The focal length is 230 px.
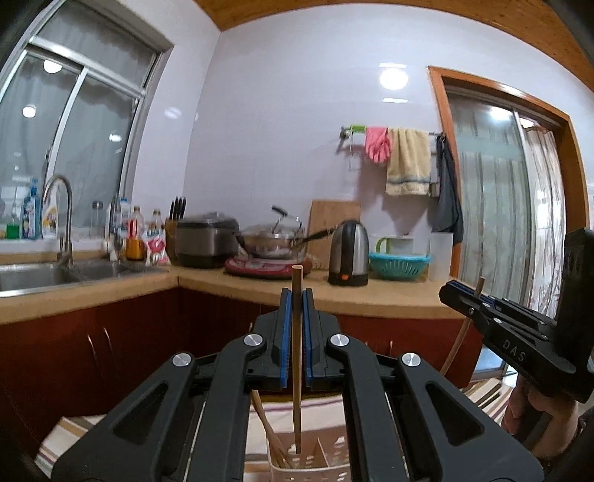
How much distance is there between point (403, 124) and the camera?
1.08 meters

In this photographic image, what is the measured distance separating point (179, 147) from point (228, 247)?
97.9cm

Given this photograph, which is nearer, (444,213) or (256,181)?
(444,213)

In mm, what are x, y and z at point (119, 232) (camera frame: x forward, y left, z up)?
(885, 882, 37)

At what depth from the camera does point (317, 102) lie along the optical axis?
4.004ft

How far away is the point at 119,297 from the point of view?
1.678 feet

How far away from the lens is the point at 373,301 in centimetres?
60.3

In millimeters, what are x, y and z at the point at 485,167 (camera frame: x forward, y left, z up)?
(1131, -1309, 504)

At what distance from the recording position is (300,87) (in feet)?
4.11

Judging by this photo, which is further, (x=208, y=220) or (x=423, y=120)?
(x=423, y=120)

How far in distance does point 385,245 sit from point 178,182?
140.5 cm

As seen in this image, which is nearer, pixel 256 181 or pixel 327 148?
pixel 327 148

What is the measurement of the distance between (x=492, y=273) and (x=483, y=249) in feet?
0.60

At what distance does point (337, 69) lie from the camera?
118.1 centimetres

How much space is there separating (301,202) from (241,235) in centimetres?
45.7

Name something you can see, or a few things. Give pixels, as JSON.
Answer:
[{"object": "sink", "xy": [43, 274]}, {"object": "chopstick", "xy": [297, 370]}, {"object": "white utensil holder", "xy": [310, 463]}]

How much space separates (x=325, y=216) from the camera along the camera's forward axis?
1183mm

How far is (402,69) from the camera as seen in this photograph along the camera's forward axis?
3.467 feet
